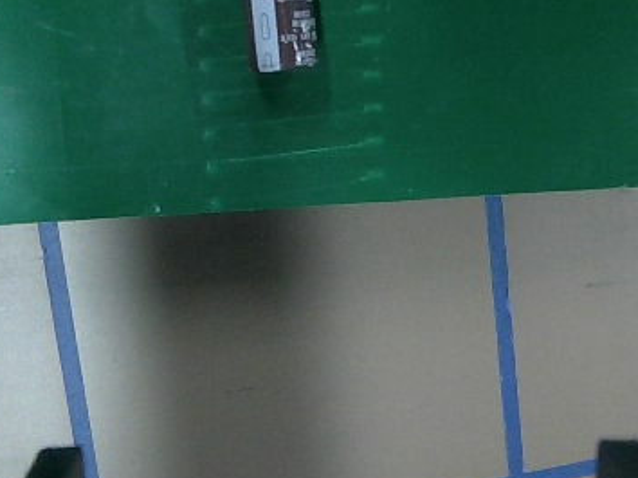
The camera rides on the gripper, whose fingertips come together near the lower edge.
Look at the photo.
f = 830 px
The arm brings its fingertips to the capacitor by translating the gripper seven millimetres to the left, one hundred two millimetres up and two hundred nine millimetres forward.
